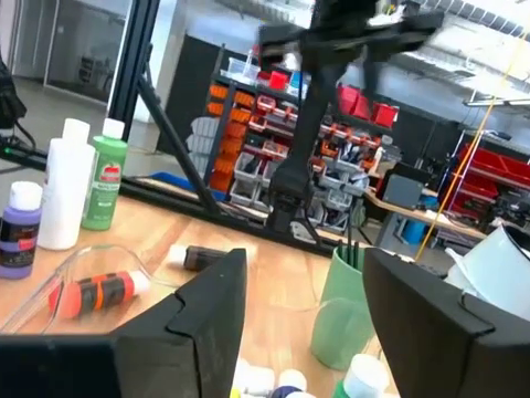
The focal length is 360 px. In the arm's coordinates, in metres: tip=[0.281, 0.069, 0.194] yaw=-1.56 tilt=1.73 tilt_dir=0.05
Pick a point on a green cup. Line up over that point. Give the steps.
Green cup: at (345, 332)
Spot straight below the gripper: below the image
Gap right in the image ≈ 0.115 m
Gap up in the image ≈ 0.243 m
Image right, in the arm's axes = (cos(yaw), sin(yaw)) = (cos(-1.56), sin(-1.56)) = (0.011, -1.000)
Image up, in the arm's axes = (-sin(yaw), cos(yaw)) = (1.000, 0.011)
Move = gap right * image right + gap up * image up = 0.115 * (0.011, -1.000) + 0.243 * (1.000, 0.011) = (0.244, -0.112) m
Goal = tip + move = (0.281, 0.069) + (0.244, -0.112) = (0.525, -0.043) m
Distance to move = sqrt(0.244^2 + (-0.112)^2) = 0.268 m
Already lined up (within 0.02 m)? 0.268 >= 0.02, so no
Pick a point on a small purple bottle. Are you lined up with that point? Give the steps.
Small purple bottle: at (16, 247)
Spot straight below the gripper: below the image
Gap right in the image ≈ -0.237 m
Gap up in the image ≈ 0.244 m
Image right, in the arm's axes = (cos(yaw), sin(yaw)) = (cos(-1.56), sin(-1.56)) = (0.011, -1.000)
Image up, in the arm's axes = (-sin(yaw), cos(yaw)) = (1.000, 0.011)
Move = gap right * image right + gap up * image up = -0.237 * (0.011, -1.000) + 0.244 * (1.000, 0.011) = (0.241, 0.240) m
Goal = tip + move = (0.281, 0.069) + (0.241, 0.240) = (0.522, 0.309) m
Distance to move = sqrt(0.241^2 + 0.240^2) = 0.340 m
Lined up (within 0.02 m)? 0.340 >= 0.02, so no
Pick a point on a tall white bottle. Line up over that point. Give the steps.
Tall white bottle: at (72, 154)
Spot straight below the gripper: below the image
Gap right in the image ≈ -0.237 m
Gap up in the image ≈ 0.322 m
Image right, in the arm's axes = (cos(yaw), sin(yaw)) = (cos(-1.56), sin(-1.56)) = (0.011, -1.000)
Image up, in the arm's axes = (-sin(yaw), cos(yaw)) = (1.000, 0.011)
Move = gap right * image right + gap up * image up = -0.237 * (0.011, -1.000) + 0.322 * (1.000, 0.011) = (0.319, 0.241) m
Goal = tip + move = (0.281, 0.069) + (0.319, 0.241) = (0.600, 0.310) m
Distance to move = sqrt(0.319^2 + 0.241^2) = 0.400 m
Already lined up (within 0.02 m)? 0.400 >= 0.02, so no
